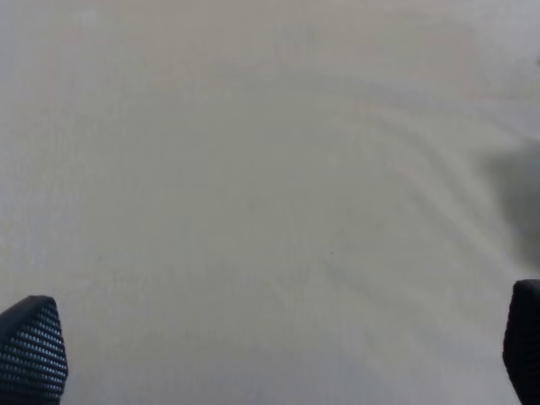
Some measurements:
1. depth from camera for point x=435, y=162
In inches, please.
about 17.5 inches
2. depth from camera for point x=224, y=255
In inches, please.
about 15.2 inches
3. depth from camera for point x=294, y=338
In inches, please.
about 14.2 inches
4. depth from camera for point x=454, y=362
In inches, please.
about 14.1 inches
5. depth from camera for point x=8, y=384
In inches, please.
about 3.8 inches
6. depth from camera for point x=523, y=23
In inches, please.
about 21.4 inches
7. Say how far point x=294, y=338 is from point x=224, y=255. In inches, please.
about 3.0 inches
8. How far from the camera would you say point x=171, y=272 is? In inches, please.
about 14.8 inches
